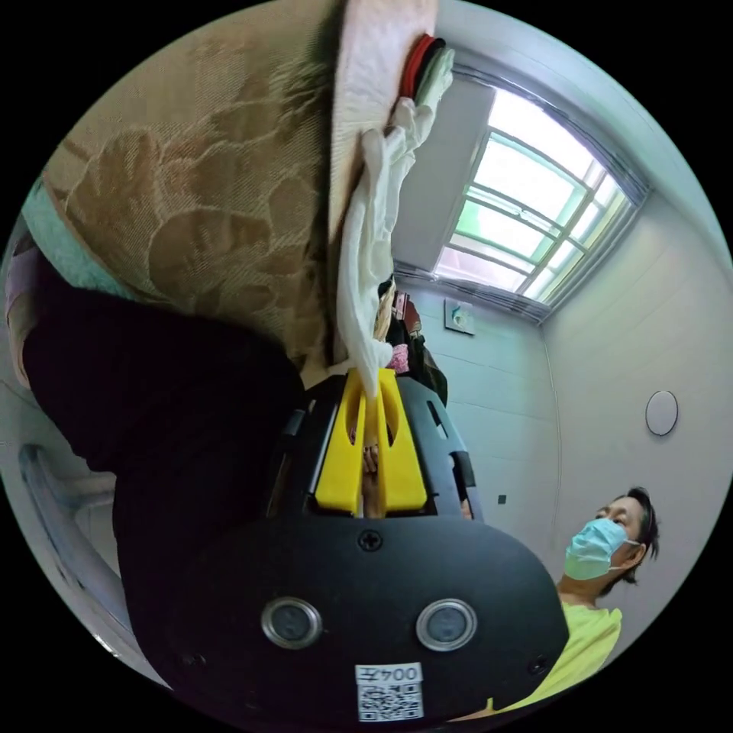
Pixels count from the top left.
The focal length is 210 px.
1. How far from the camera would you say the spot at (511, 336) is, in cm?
Around 285.1 cm.
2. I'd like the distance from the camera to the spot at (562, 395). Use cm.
The depth is 237.1 cm.
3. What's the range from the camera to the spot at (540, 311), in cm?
Roughly 279.1 cm.
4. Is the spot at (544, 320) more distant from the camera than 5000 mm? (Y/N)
N
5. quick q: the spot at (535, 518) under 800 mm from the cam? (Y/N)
N
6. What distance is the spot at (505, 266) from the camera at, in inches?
Maybe 97.7 in.
